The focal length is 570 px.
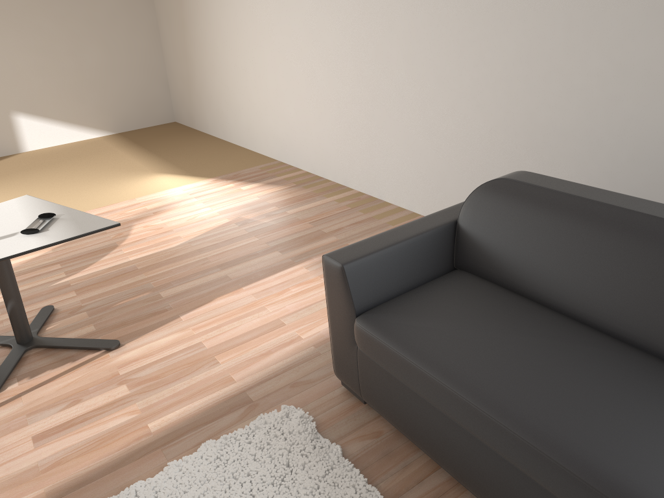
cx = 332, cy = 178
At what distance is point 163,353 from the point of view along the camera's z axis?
289cm

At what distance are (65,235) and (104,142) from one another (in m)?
5.42

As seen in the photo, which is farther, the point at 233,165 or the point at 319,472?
the point at 233,165

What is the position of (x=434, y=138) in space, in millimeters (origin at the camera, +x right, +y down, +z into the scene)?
(713, -279, 3986)

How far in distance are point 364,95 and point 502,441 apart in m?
3.23

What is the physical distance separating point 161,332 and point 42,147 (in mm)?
5618

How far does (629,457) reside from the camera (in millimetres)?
1446

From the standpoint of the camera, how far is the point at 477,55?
3.48 m

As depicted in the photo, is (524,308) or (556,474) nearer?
(556,474)

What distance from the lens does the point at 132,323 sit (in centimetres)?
319

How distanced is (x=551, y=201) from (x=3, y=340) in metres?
2.89

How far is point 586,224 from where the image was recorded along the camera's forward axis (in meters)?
2.07

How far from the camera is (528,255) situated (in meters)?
2.20

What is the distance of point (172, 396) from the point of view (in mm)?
2565

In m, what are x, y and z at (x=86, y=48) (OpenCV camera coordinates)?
(-3.32, -1.75, 7.72)

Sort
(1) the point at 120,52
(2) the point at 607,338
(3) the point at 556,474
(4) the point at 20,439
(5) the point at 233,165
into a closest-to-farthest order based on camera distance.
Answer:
(3) the point at 556,474
(2) the point at 607,338
(4) the point at 20,439
(5) the point at 233,165
(1) the point at 120,52

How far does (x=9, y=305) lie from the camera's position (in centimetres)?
298

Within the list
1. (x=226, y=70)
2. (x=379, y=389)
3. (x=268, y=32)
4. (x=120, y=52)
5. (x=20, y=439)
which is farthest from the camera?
(x=120, y=52)

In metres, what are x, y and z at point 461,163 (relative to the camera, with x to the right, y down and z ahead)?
(0.87, -0.10, 3.83)

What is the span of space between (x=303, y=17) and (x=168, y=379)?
3327 millimetres

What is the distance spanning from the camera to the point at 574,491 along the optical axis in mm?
1446

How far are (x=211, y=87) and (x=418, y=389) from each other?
19.0ft

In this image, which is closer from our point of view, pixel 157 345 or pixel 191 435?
pixel 191 435
